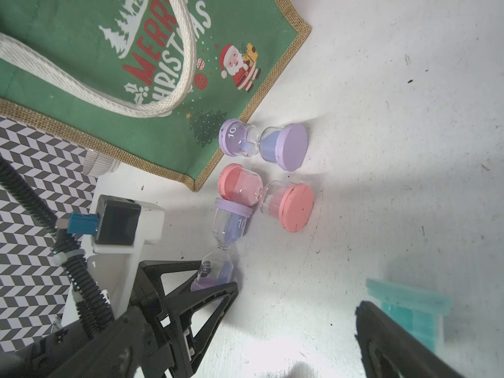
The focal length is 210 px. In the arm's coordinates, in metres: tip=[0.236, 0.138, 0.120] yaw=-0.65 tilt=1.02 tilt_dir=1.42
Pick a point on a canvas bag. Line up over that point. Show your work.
Canvas bag: at (82, 65)
Going straight down, the gripper lands at: (322, 305)
Error right in the image: about -0.118 m
Error up in the image: about 0.173 m
Image right, in the arm's axes = (cos(yaw), sin(yaw)) = (cos(-0.65), sin(-0.65)) = (0.796, -0.605)
Image up, in the arm's axes = (-sin(yaw), cos(yaw)) = (0.605, 0.796)
Move = error right * image right + error up * image up = -0.118 * (0.796, -0.605) + 0.173 * (0.605, 0.796) = (0.011, 0.209) m
Target = tip + move = (0.236, 0.138) + (0.011, 0.209) = (0.247, 0.347) m
Distance to move = sqrt(0.011^2 + 0.209^2) = 0.209 m
Already lined up (within 0.02 m)? 0.209 >= 0.02, so no
